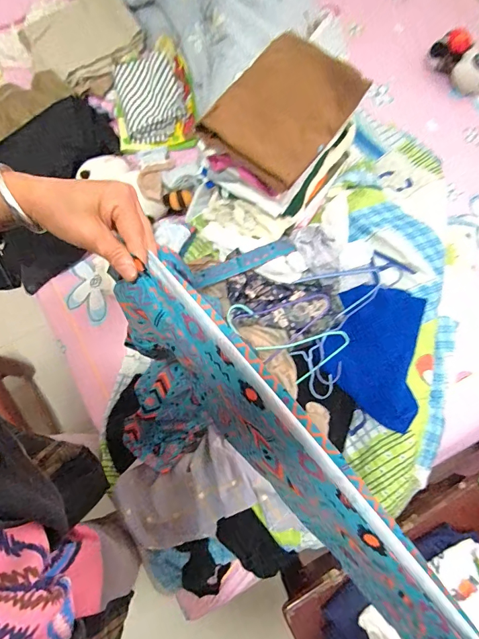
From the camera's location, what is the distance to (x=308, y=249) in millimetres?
782

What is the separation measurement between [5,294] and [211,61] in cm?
95.0

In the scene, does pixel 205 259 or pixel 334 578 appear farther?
pixel 205 259

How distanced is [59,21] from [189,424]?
118.2 cm

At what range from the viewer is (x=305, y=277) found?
2.585ft

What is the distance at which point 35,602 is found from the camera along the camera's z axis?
19.1cm

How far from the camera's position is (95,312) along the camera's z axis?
2.946 ft

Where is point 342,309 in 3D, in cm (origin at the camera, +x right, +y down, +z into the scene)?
(21.5, -2.1, 78.1)

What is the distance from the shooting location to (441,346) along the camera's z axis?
2.624 feet

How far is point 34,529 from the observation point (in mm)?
242

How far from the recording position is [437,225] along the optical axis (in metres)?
0.89

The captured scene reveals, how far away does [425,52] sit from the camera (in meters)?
1.10

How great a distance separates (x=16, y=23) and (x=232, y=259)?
3.363ft

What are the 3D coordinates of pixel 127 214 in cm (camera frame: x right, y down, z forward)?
(-9.6, -9.1, 32.6)

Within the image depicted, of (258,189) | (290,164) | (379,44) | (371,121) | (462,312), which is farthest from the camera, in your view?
(379,44)

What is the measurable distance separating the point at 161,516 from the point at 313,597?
0.29 meters

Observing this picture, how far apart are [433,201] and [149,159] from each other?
2.367 ft

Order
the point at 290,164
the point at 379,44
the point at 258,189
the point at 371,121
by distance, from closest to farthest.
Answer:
the point at 290,164 < the point at 258,189 < the point at 371,121 < the point at 379,44

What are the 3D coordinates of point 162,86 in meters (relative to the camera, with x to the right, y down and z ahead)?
(-0.209, -0.637, 1.033)

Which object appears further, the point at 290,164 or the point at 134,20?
the point at 134,20

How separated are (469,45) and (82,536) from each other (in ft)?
4.54

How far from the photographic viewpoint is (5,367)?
1250 mm
